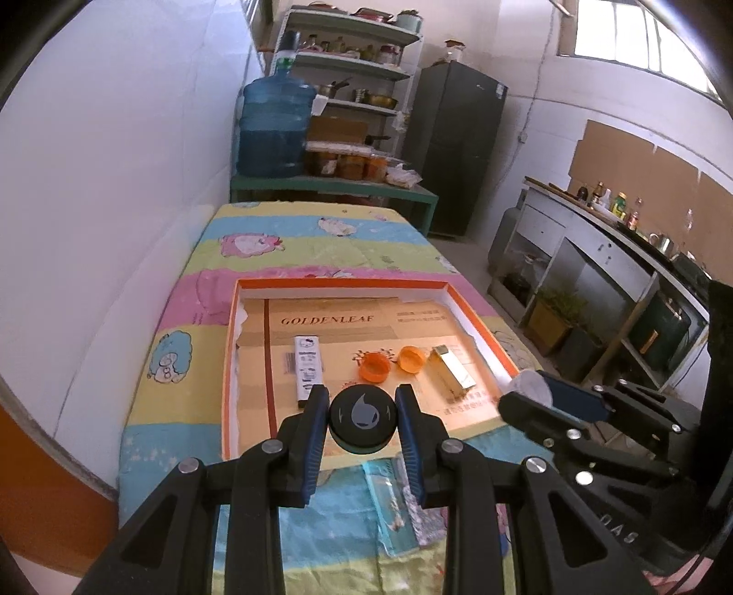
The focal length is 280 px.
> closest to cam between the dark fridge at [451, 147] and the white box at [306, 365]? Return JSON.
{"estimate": "white box"}
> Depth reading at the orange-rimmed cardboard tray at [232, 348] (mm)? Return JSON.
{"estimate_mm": 251}
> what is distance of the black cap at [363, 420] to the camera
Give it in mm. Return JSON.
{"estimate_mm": 106}
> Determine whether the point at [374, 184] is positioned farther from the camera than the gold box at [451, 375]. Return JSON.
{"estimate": true}
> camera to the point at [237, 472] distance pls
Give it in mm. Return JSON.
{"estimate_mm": 63}
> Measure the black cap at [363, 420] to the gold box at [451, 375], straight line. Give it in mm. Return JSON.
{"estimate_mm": 202}
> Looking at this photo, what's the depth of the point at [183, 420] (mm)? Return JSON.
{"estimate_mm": 197}
